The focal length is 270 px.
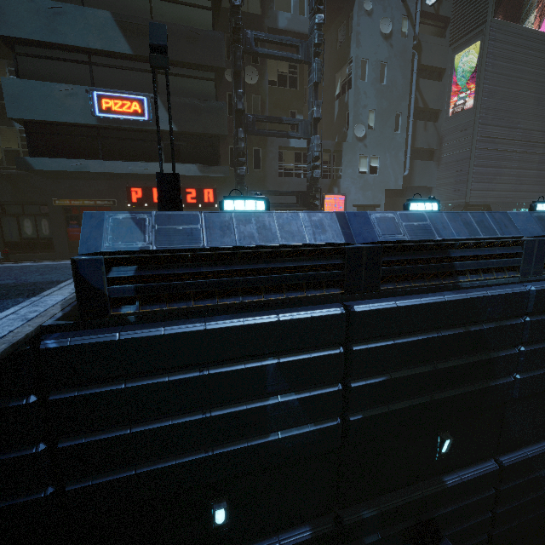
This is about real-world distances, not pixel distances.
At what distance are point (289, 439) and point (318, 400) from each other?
1125 mm

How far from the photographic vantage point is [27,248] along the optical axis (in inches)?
588

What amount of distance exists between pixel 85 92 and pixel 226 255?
11894 millimetres

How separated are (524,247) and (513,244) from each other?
26 centimetres

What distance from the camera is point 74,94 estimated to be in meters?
11.7

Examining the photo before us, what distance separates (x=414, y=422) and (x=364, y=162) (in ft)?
56.6

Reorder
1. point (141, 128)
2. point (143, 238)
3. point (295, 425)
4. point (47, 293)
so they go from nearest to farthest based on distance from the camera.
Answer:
point (143, 238), point (295, 425), point (47, 293), point (141, 128)

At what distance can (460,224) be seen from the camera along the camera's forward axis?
7.68 meters

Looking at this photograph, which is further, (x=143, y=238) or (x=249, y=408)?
(x=249, y=408)

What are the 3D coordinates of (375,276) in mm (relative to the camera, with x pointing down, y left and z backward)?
(95, -2553, -6723)

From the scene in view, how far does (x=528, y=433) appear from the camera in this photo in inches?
372

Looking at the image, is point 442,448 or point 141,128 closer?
point 442,448

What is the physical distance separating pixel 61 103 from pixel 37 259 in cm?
725

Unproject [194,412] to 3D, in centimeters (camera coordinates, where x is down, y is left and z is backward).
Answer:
(288, 160, -559)

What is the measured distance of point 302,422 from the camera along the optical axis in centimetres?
632

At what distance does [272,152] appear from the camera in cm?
1745

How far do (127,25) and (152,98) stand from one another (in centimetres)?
291

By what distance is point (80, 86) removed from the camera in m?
11.7

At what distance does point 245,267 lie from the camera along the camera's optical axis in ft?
18.9

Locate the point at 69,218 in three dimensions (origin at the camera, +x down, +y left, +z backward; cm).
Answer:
(-299, 1123, -1506)

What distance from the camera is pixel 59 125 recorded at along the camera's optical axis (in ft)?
39.1

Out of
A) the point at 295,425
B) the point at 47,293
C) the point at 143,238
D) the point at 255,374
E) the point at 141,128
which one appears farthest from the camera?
the point at 141,128

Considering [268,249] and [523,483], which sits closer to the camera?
[268,249]
